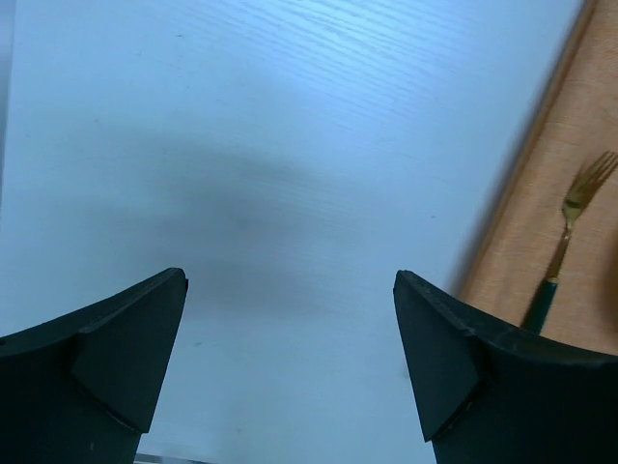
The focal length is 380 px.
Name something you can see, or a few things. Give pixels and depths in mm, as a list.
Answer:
- fork [565,243]: 310 mm

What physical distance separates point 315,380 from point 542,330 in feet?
0.682

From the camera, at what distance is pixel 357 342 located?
33.4cm

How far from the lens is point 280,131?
0.261m

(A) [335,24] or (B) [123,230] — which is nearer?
(A) [335,24]

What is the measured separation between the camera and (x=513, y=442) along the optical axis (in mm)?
69

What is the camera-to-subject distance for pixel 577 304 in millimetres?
336

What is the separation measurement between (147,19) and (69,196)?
0.421ft

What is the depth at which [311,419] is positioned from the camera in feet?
1.184

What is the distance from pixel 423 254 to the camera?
309mm

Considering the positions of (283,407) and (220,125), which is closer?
(220,125)

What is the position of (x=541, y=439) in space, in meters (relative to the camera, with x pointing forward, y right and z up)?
(0.062, 0.039, -0.034)

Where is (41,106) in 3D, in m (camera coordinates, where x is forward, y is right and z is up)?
(0.238, -0.166, 0.082)

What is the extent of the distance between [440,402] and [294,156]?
200mm

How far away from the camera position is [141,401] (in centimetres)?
11.2

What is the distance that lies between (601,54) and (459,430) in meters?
0.272

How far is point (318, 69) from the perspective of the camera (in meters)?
0.248

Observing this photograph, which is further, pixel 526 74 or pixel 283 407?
pixel 283 407
